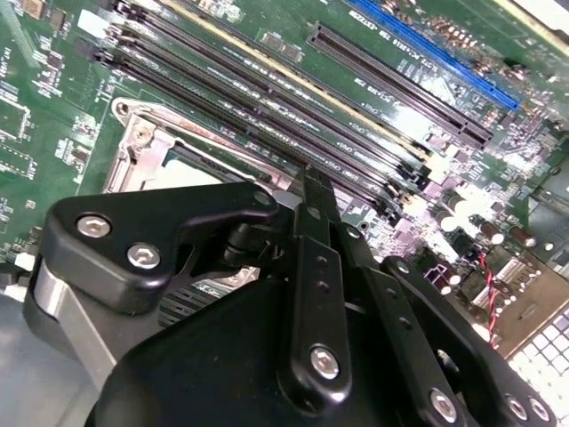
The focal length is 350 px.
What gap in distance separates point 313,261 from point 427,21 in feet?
0.289

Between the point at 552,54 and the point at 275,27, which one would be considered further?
the point at 275,27

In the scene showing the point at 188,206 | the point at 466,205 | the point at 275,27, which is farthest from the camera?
the point at 466,205

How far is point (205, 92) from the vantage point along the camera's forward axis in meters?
0.150

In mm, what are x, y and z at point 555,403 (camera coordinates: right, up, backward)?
(112, -79, -144)

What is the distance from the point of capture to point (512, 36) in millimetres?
89

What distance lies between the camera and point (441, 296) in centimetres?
11.2

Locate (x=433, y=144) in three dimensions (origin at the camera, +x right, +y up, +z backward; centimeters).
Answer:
(6.8, 3.1, -16.0)

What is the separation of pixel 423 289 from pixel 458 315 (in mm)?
12

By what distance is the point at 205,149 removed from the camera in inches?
6.26

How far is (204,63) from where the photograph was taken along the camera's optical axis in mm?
145

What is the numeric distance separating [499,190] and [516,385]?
11.0 cm

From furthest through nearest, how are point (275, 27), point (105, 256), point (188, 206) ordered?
point (275, 27), point (188, 206), point (105, 256)

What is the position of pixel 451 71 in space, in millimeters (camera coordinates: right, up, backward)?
(71, 59, -147)

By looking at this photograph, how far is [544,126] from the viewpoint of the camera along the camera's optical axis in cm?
15.8

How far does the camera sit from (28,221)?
0.583ft

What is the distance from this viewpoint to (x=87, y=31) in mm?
127

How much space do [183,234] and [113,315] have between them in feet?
0.081

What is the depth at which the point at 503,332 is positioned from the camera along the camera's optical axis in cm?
17.3

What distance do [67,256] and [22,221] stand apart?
142 mm

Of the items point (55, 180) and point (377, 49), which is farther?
point (55, 180)

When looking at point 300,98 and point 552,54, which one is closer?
point 552,54

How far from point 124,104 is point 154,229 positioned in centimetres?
10.0
